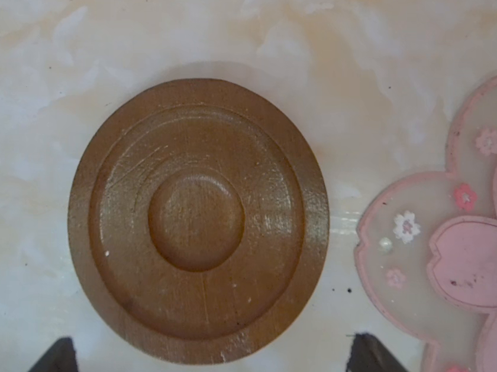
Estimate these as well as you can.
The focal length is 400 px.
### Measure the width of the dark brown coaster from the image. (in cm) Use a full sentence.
In reality, the dark brown coaster is 10.8 centimeters wide.

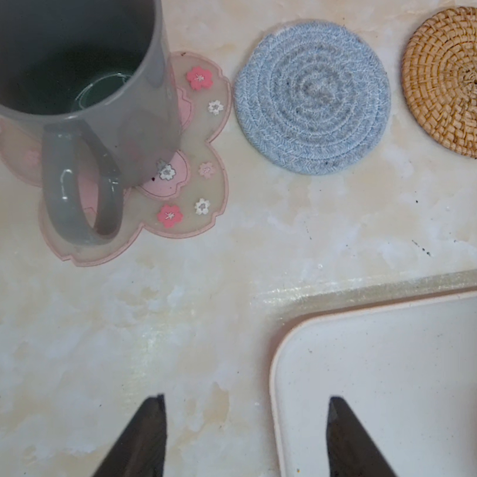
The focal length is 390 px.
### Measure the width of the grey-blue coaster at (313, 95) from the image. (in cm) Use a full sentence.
In reality, the grey-blue coaster at (313, 95) is 10.5 centimeters wide.

